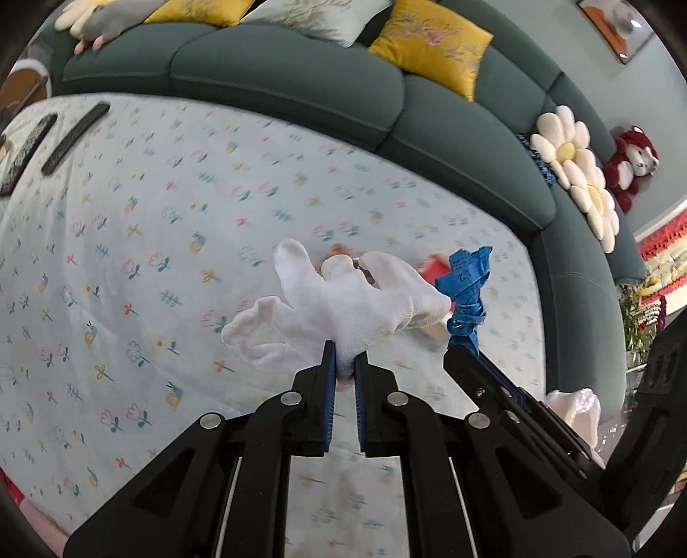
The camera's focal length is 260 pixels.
I wonder if the spot at [137, 206] is further away from the camera than the spot at [489, 153]. Yes or no?
Answer:
no
The spot at [411, 214] or the spot at [216, 269], which one's closer?
Answer:
It's the spot at [216, 269].
Which one's nearer, the spot at [381, 208] or the spot at [181, 183]?
Answer:
The spot at [181, 183], it seems.
i need the depth for the spot at [490, 194]
(Unit: centimetres)
Answer:
The camera is 72.9 centimeters from the spot at [490, 194].
Between the spot at [489, 153] and the spot at [137, 206], how far is it, in centimetres?
Answer:
Estimated: 86.9 centimeters.
